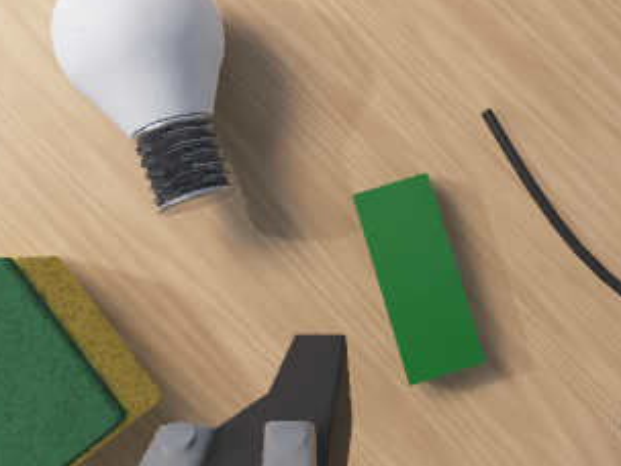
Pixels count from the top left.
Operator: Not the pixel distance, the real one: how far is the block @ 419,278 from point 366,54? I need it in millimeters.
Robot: Approx. 83 mm
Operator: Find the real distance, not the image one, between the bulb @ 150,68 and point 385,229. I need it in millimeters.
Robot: Approx. 89 mm
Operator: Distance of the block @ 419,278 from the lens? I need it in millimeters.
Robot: Approx. 241 mm
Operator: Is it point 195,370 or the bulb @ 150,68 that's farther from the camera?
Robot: Point 195,370
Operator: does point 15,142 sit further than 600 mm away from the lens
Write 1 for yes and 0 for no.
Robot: 0
